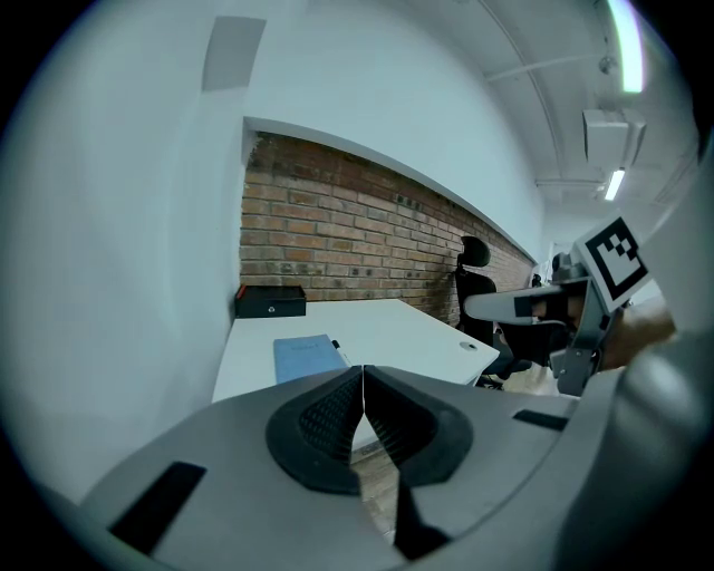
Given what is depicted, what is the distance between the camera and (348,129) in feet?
1.62

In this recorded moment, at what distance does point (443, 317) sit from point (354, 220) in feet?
3.56

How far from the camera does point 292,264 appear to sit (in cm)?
67.7

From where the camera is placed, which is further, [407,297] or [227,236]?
[407,297]

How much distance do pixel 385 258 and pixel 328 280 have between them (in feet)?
1.09

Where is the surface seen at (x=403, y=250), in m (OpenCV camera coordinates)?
(0.250, -0.193, 0.941)

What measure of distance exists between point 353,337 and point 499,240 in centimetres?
209.6

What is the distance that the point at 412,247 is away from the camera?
96.8 cm

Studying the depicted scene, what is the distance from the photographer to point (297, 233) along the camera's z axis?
65.7 centimetres

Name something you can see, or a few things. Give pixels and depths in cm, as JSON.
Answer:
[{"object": "notebook", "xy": [307, 359], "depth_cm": 36.4}]

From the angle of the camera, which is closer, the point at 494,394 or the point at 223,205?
the point at 494,394

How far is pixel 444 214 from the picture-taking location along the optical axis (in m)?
1.05

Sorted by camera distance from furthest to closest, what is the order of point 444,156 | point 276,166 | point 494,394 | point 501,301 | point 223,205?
point 444,156 > point 276,166 > point 223,205 > point 501,301 > point 494,394

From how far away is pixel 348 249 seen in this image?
2.566 ft

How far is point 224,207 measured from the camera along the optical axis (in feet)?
1.29

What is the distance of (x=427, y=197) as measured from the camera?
942 mm

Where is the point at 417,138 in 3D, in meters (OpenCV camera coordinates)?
(0.277, -0.695, 0.636)

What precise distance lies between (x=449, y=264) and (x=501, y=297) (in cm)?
119.3
